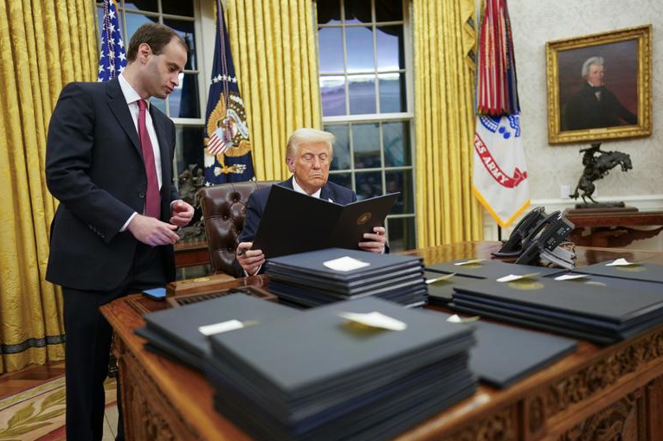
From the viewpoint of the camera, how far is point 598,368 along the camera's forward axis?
889 millimetres

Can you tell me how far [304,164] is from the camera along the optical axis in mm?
2282

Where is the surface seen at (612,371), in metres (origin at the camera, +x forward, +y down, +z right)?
(0.93, 0.29, 0.55)

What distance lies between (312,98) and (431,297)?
3.61m

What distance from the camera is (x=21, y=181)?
323cm

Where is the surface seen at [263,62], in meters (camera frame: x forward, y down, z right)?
(4.32, -1.44, -0.62)

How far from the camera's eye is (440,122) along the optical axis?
15.6 feet

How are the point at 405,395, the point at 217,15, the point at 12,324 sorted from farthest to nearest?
1. the point at 217,15
2. the point at 12,324
3. the point at 405,395

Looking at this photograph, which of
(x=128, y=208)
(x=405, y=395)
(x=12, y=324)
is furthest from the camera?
(x=12, y=324)

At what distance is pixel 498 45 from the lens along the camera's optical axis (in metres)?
4.43

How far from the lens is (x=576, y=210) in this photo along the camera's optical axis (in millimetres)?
4285

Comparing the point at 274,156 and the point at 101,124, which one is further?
the point at 274,156

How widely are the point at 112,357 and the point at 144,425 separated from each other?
7.55ft

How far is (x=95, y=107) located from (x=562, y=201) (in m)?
4.34

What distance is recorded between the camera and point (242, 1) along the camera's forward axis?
166 inches

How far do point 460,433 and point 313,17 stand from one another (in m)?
4.41

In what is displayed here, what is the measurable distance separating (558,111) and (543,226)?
11.4ft

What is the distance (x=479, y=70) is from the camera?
14.7ft

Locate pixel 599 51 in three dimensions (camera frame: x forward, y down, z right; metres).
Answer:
(4.54, -1.61, 2.55)

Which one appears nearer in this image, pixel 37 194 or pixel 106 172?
pixel 106 172

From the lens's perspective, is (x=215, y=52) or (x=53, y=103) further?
(x=215, y=52)

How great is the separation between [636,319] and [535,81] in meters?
4.45

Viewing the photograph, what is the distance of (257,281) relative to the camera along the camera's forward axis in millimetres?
1596
